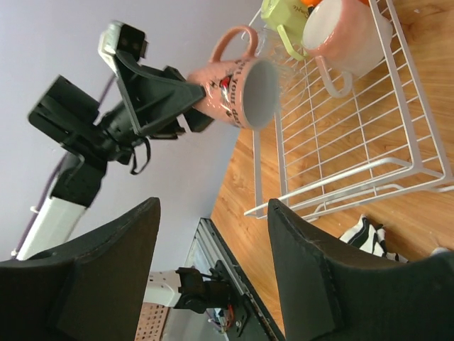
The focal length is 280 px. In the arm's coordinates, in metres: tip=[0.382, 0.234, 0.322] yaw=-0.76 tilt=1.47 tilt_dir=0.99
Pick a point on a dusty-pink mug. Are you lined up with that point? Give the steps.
Dusty-pink mug: at (242, 85)
Going straight down, the gripper lands: right of the picture
Error right in the picture ≈ -0.022 m
Error up in the picture ≈ 0.126 m
Picture right, in the arm's axes = (cos(yaw), sin(yaw)) = (cos(-0.76), sin(-0.76)) = (0.725, -0.689)
Picture up, in the arm's axes = (-sin(yaw), cos(yaw)) = (0.689, 0.725)
Move = error right × picture right + error up × picture up = -0.022 × (0.725, -0.689) + 0.126 × (0.689, 0.725) = (0.071, 0.107) m
Goal = tip + move = (0.382, 0.234) + (0.071, 0.107) = (0.453, 0.341) m
Distance to move = √(0.071² + 0.107²) = 0.128 m
Lined up (within 0.02 m)? 0.128 ≥ 0.02, so no
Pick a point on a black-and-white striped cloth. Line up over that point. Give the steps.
Black-and-white striped cloth: at (363, 236)
Going straight down, the gripper lands: right of the picture
Error right in the picture ≈ -0.118 m
Error up in the picture ≈ 0.050 m
Picture right, in the arm's axes = (cos(yaw), sin(yaw)) = (cos(-0.76), sin(-0.76)) = (0.725, -0.689)
Picture up, in the arm's axes = (-sin(yaw), cos(yaw)) = (0.689, 0.725)
Move = error right × picture right + error up × picture up = -0.118 × (0.725, -0.689) + 0.050 × (0.689, 0.725) = (-0.051, 0.118) m
Goal = tip + move = (0.382, 0.234) + (-0.051, 0.118) = (0.331, 0.352) m
Distance to move = √((-0.051)² + 0.118²) = 0.129 m
Already lined up (within 0.02 m)? 0.129 ≥ 0.02, so no
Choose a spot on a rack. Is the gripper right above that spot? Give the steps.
Rack: at (367, 145)
Going straight down, the gripper lands: right of the picture
Error right in the picture ≈ -0.078 m
Error up in the picture ≈ 0.182 m
Picture right, in the arm's axes = (cos(yaw), sin(yaw)) = (cos(-0.76), sin(-0.76)) = (0.725, -0.689)
Picture up, in the arm's axes = (-sin(yaw), cos(yaw)) = (0.689, 0.725)
Move = error right × picture right + error up × picture up = -0.078 × (0.725, -0.689) + 0.182 × (0.689, 0.725) = (0.069, 0.186) m
Goal = tip + move = (0.382, 0.234) + (0.069, 0.186) = (0.451, 0.420) m
Distance to move = √(0.069² + 0.186²) = 0.198 m
Lined up (within 0.02 m)? 0.198 ≥ 0.02, so no
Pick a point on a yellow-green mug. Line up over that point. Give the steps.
Yellow-green mug: at (286, 17)
Going straight down, the gripper lands: right of the picture
Error right in the picture ≈ -0.073 m
Error up in the picture ≈ 0.397 m
Picture right, in the arm's axes = (cos(yaw), sin(yaw)) = (cos(-0.76), sin(-0.76)) = (0.725, -0.689)
Picture up, in the arm's axes = (-sin(yaw), cos(yaw)) = (0.689, 0.725)
Move = error right × picture right + error up × picture up = -0.073 × (0.725, -0.689) + 0.397 × (0.689, 0.725) = (0.221, 0.338) m
Goal = tip + move = (0.382, 0.234) + (0.221, 0.338) = (0.603, 0.572) m
Distance to move = √(0.221² + 0.338²) = 0.404 m
Already lined up (within 0.02 m)? 0.404 ≥ 0.02, so no
